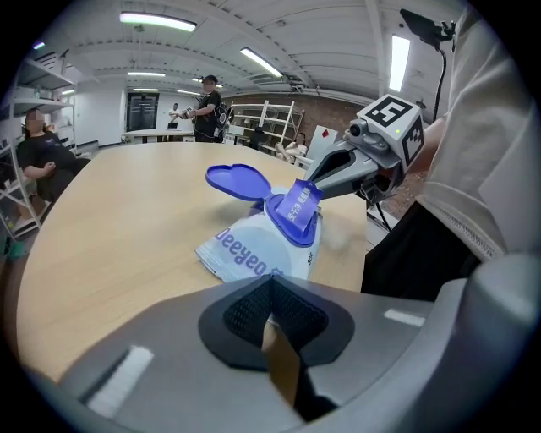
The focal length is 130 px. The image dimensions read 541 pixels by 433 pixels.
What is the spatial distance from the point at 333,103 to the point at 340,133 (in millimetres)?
922

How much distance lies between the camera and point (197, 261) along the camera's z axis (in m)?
0.132

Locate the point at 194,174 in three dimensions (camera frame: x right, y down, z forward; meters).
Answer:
(-0.210, -0.111, 0.321)

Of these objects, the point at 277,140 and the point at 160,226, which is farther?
the point at 277,140

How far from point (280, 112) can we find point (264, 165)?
4473mm

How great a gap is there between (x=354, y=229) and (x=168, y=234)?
0.395 m

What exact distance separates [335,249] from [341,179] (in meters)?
0.133

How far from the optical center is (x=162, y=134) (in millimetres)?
1128

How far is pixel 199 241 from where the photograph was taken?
15.4 centimetres

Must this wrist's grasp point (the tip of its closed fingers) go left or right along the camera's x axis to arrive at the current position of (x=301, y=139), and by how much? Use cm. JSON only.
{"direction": "right", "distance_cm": 86.5}

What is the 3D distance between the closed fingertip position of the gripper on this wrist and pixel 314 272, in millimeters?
85

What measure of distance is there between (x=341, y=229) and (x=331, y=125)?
3969 mm

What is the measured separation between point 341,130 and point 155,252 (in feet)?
13.528

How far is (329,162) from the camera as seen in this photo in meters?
0.184

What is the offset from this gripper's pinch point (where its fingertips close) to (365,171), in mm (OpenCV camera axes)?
(111, -106, 21)

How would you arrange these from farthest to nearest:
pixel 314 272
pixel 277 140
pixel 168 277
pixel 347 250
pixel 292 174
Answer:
pixel 277 140
pixel 292 174
pixel 347 250
pixel 314 272
pixel 168 277

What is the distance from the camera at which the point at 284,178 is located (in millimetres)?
497

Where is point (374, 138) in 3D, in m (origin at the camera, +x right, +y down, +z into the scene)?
(0.139, -0.099, 0.123)

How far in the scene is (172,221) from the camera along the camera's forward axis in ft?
0.547

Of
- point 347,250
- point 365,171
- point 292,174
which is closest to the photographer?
point 365,171

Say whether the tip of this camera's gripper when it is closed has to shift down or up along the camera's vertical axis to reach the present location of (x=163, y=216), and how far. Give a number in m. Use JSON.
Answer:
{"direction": "up", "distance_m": 0.048}

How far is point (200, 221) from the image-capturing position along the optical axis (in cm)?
18.7

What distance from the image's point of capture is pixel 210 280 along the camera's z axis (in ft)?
0.392

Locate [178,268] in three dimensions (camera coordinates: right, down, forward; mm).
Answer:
(-100, 61, 117)

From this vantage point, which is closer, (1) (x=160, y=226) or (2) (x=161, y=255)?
(2) (x=161, y=255)

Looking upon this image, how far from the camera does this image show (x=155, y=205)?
182 mm

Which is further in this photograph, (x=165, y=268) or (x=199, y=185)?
(x=199, y=185)
